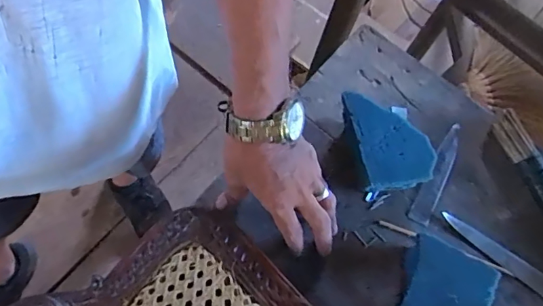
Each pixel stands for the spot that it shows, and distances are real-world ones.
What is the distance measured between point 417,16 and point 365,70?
1146 millimetres

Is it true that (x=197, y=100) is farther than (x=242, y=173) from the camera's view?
Yes

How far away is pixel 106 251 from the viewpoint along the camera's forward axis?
3.723 feet

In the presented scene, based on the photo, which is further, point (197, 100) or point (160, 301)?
point (197, 100)

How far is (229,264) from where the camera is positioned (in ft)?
1.55

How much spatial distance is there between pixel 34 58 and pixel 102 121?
0.447ft

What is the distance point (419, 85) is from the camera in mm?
625

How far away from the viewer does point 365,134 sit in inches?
20.98

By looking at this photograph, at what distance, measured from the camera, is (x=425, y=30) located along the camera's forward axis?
1578 millimetres

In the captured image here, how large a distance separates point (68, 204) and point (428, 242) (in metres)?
0.95

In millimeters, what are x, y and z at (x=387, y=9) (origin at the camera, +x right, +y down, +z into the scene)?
(435, -543, 1804)

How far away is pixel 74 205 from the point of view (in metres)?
1.16

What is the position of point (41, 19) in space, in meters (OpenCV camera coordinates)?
(-0.148, -0.086, 0.291)

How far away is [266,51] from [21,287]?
3.091 ft

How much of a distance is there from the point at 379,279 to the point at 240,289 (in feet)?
0.53

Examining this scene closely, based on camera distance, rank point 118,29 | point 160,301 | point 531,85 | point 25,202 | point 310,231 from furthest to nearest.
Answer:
point 531,85
point 25,202
point 310,231
point 160,301
point 118,29

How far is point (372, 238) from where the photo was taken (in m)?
0.54

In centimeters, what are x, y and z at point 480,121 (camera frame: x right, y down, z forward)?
(26.0, -3.9, 60.5)

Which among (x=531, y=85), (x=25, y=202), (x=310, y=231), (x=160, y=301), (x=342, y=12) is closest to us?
(x=160, y=301)

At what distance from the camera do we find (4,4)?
26.7cm

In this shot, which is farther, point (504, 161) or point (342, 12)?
point (342, 12)

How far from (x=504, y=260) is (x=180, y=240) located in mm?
364

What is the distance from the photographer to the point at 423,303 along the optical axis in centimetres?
47.3
